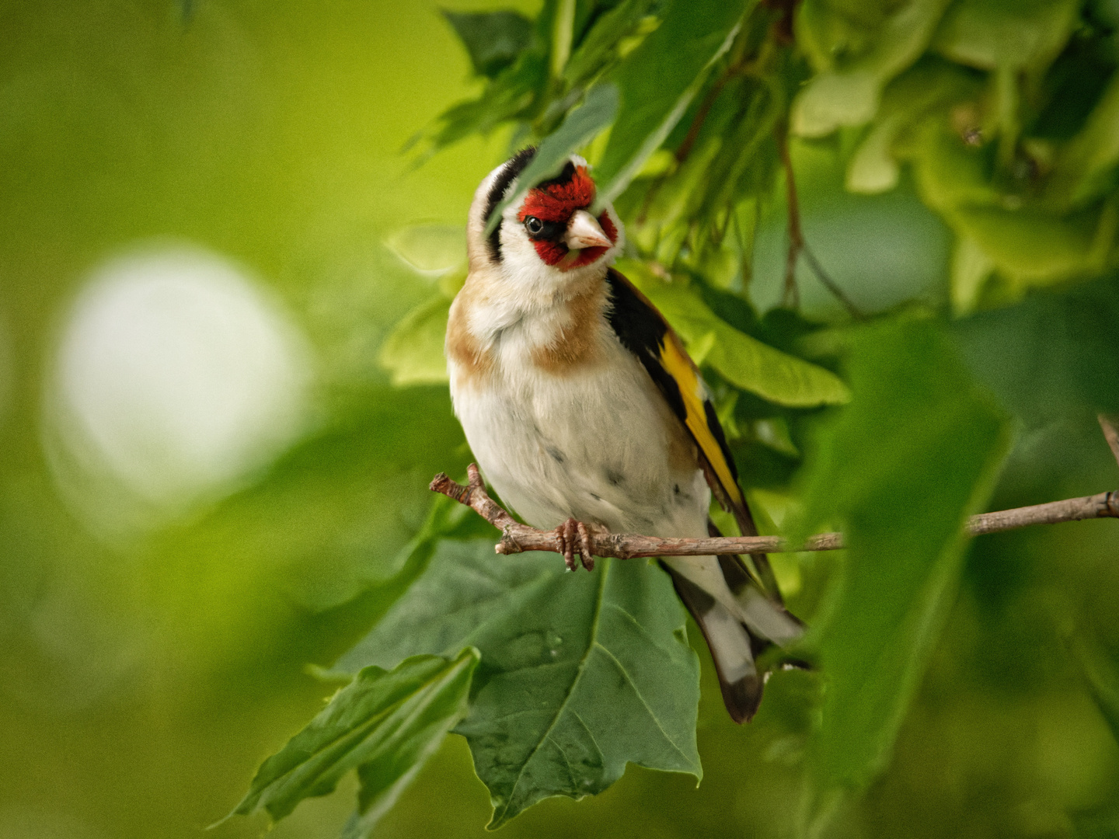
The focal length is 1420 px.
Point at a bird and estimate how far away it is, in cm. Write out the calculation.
Location: (601, 406)
Opposite edges: (480, 187), (758, 706)
Size in pixels = √((758 − 480)² + (706 − 187)²) = 589 px
True size ≈ 11.5 cm
Depth = focal length × true size / size in pixels = 1420 × 11.5 / 589 = 27.7 cm
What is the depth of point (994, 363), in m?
0.176
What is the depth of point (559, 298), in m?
0.277
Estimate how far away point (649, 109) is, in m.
0.190
